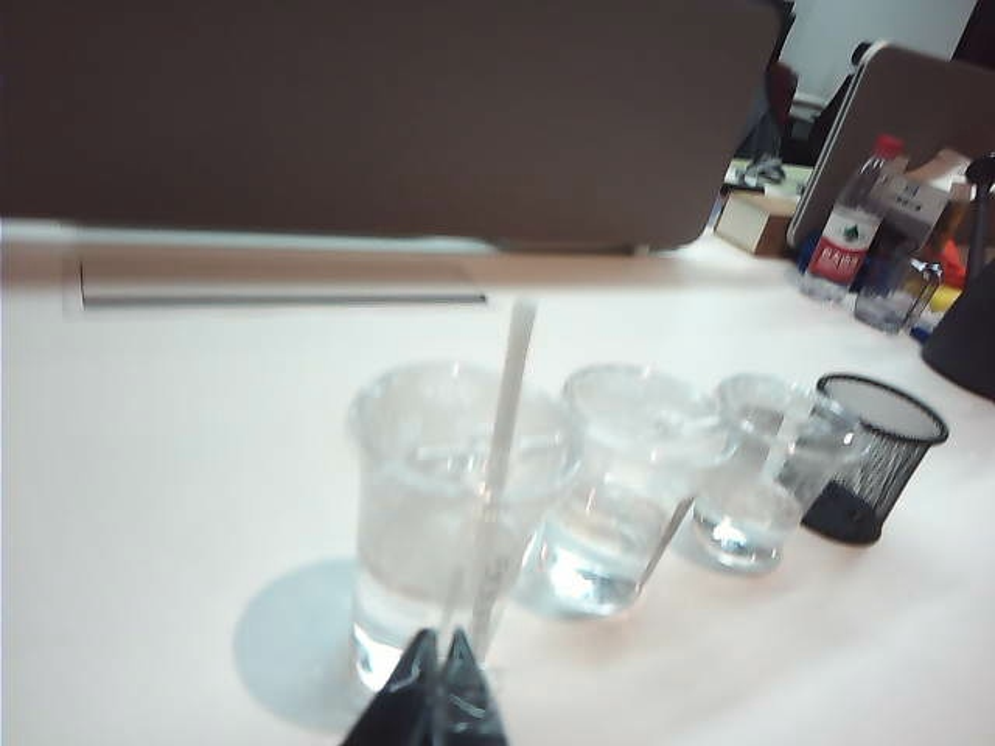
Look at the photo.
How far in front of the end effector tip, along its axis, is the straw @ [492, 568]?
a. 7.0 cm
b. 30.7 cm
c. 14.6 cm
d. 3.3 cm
c. 14.6 cm
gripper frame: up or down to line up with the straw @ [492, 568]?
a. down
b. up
a. down
